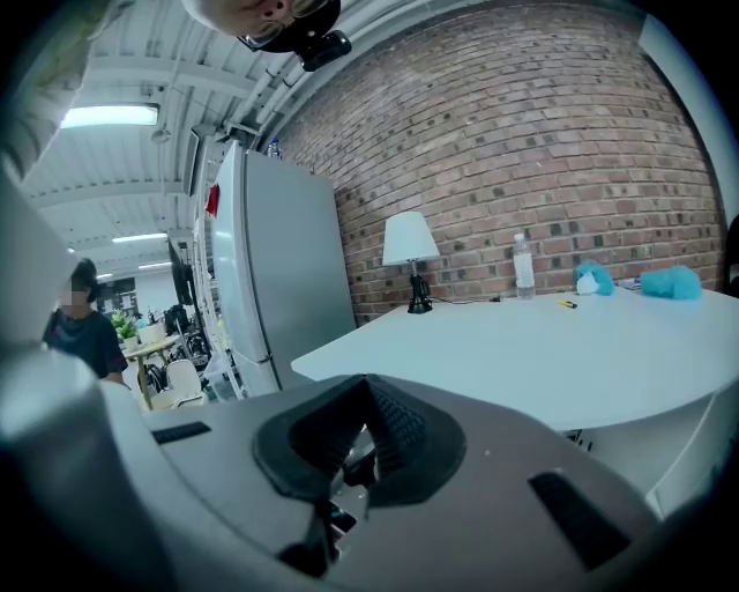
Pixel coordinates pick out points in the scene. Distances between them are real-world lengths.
Query: Based on this photo, what's the distance between the point at (277, 177) and the point at (217, 185)?
Result: 284 millimetres.
Query: camera to the point at (217, 185) distance pls
Result: 549 millimetres.
Query: Tell me how far it is between the point at (454, 360) and the point at (438, 252).
Result: 402 millimetres.
Query: Who's closer to the camera, the point at (454, 360) or the point at (438, 252)?
Result: The point at (454, 360).
Query: Which one is more in the foreground, the point at (471, 338) or the point at (277, 177)?
Result: The point at (471, 338).
Query: From the camera, how far is the point at (427, 305)?
Result: 622 millimetres.
